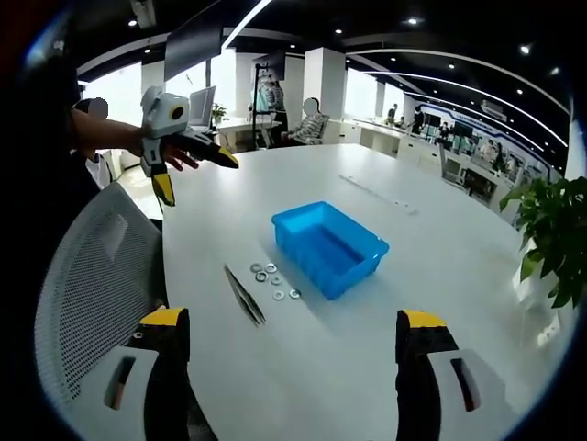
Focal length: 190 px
The range from the camera to the surface at (x=404, y=92) is 4.4m.
Judging by eye, the surface at (x=395, y=122) is 4.1m from the camera.
Straight-line distance, the surface at (x=395, y=122) to the surface at (x=426, y=279): 5.3m.
From the viewpoint, the surface at (x=427, y=97) is farther than the surface at (x=426, y=279) by approximately 3.8m.
Out of the surface at (x=299, y=336) and the surface at (x=365, y=108), closest to the camera is the surface at (x=299, y=336).
The vector from the surface at (x=404, y=92) to the surface at (x=427, y=97) has a length of 0.8m.
